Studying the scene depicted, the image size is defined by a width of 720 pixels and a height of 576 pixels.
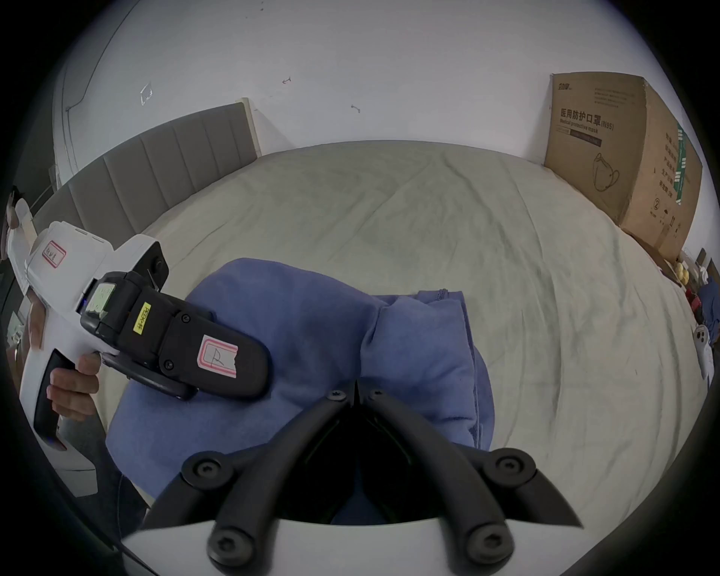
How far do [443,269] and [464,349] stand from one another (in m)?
0.088

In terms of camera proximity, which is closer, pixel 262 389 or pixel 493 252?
pixel 262 389

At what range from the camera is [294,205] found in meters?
0.322

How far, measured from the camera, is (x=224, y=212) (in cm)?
36.2

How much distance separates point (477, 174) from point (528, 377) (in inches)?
17.90

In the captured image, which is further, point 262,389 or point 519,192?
point 519,192

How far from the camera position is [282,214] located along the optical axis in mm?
302

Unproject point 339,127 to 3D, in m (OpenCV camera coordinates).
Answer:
(-0.097, -0.779, 0.838)

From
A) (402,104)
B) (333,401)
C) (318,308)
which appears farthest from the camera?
(402,104)

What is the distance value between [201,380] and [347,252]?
0.554 ft

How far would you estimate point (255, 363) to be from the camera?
4.56 inches

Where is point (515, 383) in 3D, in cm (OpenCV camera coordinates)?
(10.2, 6.2, 10.6)

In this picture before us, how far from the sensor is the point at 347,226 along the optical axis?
252 millimetres

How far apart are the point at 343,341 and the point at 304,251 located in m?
0.129

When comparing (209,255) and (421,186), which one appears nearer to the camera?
(209,255)

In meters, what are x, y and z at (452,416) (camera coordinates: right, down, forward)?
(0.047, 0.066, 0.091)

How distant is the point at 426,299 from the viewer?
0.157 meters

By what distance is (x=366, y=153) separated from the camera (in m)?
0.576

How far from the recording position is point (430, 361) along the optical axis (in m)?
0.113

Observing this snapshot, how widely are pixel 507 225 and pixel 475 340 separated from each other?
0.641 ft

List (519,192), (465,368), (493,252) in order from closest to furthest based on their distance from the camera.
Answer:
(465,368), (493,252), (519,192)

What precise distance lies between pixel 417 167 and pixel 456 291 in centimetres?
38.4

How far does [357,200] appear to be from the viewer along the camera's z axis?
30.6cm
